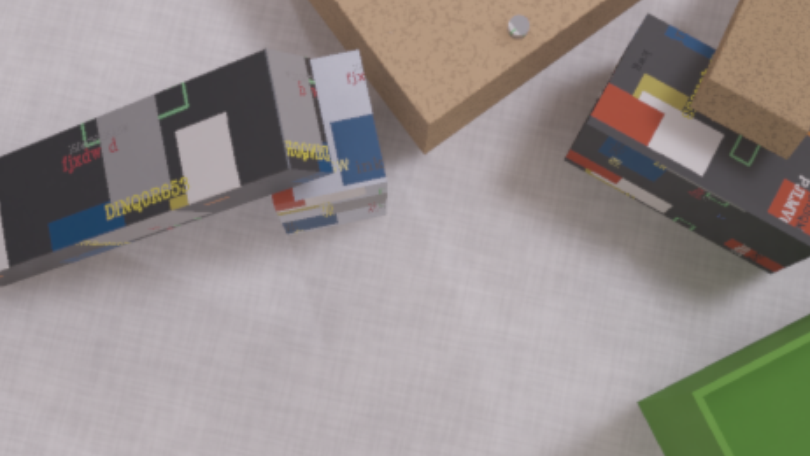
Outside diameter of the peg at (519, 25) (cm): 1 cm
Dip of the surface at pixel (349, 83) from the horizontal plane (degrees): 0°
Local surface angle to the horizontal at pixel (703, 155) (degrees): 0°
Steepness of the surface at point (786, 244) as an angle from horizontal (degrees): 90°
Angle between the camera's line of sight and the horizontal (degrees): 81°
